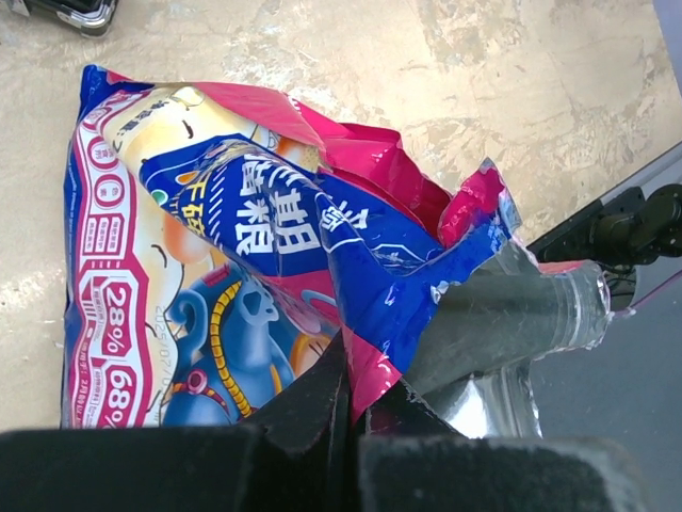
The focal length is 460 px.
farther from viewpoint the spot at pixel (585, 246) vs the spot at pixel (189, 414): The spot at pixel (585, 246)
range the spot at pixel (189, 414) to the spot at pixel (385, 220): 15.6 centimeters
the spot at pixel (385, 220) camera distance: 14.0 centimeters
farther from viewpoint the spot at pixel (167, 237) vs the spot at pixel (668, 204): The spot at pixel (668, 204)
